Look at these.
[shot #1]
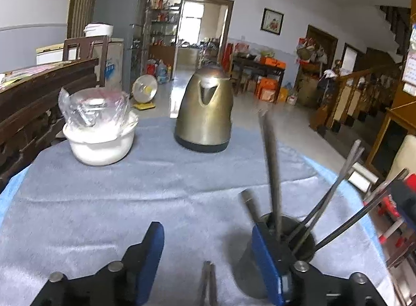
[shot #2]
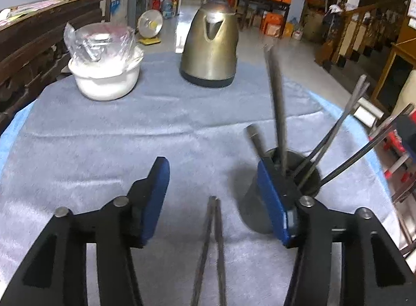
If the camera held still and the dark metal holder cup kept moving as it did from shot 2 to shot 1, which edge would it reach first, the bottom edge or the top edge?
the bottom edge
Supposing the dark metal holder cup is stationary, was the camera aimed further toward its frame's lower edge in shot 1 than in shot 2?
no
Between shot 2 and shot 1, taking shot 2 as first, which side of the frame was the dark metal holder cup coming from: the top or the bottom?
the top
